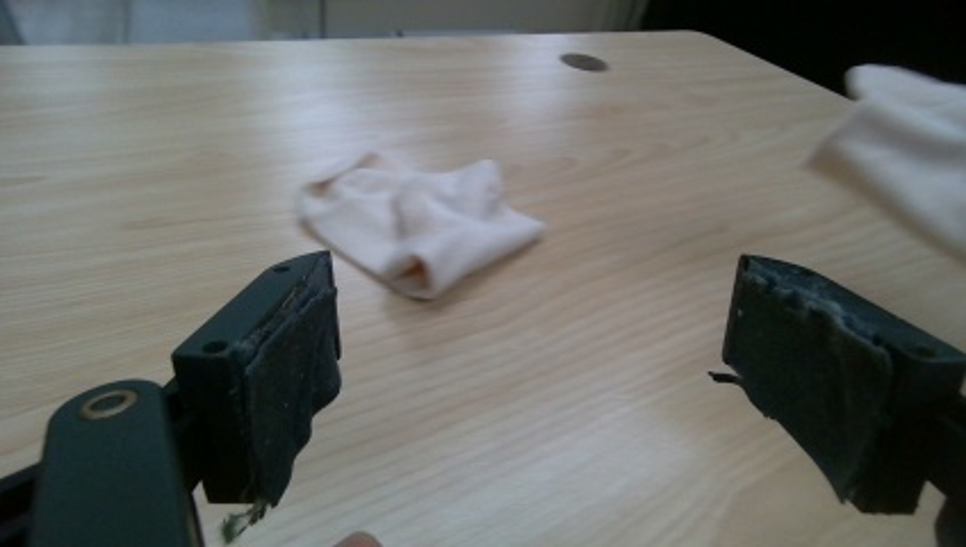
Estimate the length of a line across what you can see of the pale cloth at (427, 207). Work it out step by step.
True size ≈ 9.1 cm
Edge pixels: (345, 254), (498, 168)
Size in pixels = √((498 − 345)² + (254 − 168)²) = 176 px
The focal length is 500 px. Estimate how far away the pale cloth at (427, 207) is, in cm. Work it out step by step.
Distance from the camera = focal length × true size / size in pixels = 500 × 9.1 / 176 = 25.9 cm
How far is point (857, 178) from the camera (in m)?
0.184
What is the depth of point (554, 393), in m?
0.191
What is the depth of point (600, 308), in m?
0.228
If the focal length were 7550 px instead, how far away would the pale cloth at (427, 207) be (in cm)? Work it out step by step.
Distance from the camera = focal length × true size / size in pixels = 7550 × 9.1 / 176 = 390.4 cm
